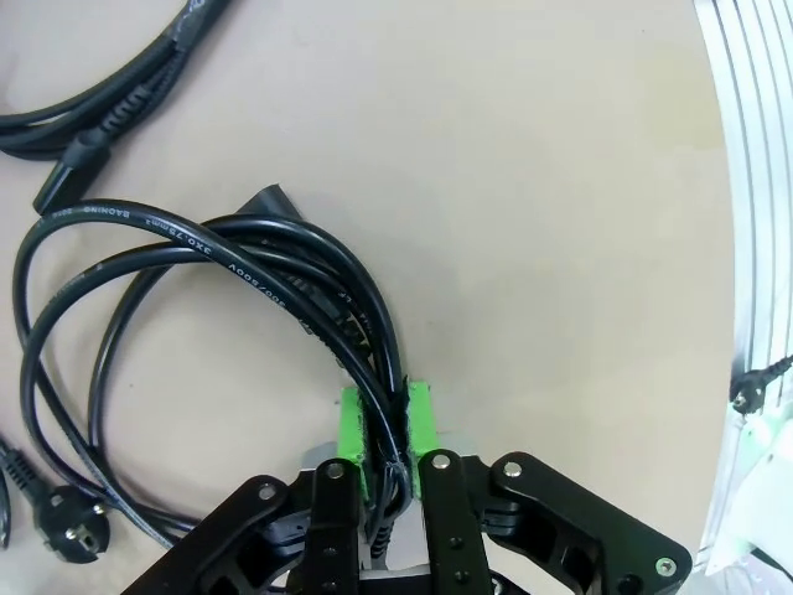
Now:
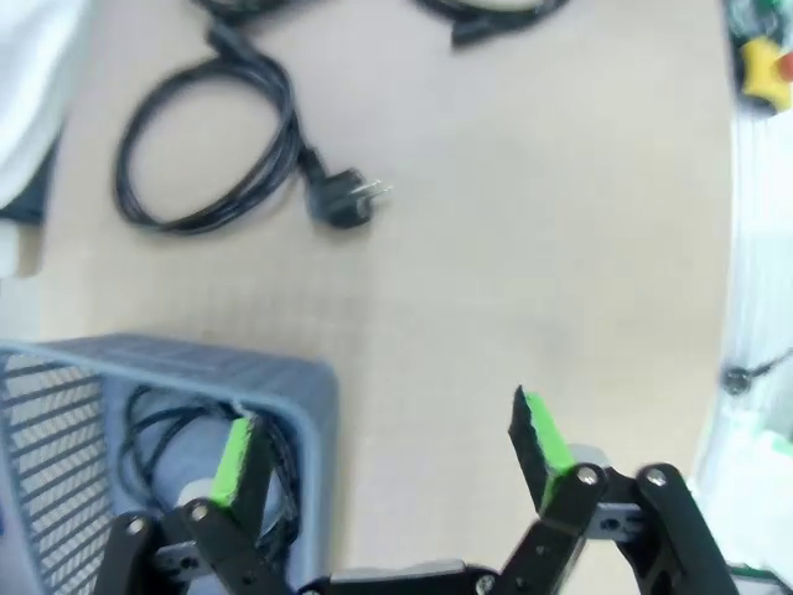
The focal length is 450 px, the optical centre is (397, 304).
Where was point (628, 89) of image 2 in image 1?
[458, 108]
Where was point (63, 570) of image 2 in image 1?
out of view
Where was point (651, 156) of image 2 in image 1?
[545, 251]
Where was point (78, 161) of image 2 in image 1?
out of view
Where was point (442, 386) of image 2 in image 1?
out of view
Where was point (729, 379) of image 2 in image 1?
[738, 397]
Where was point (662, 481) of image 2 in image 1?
on the gripper
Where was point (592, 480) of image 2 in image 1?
on the gripper
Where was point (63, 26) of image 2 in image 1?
out of view
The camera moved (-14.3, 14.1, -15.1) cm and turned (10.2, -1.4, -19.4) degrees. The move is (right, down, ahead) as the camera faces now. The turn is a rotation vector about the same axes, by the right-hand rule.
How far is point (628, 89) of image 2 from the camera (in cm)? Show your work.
Match in image 1: (458, 108)
Lens distortion: too large to triangulate
Depth ≈ 29.4 cm
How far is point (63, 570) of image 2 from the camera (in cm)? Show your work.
Match in image 1: out of view, so can't triangulate
Depth ≈ 24.4 cm
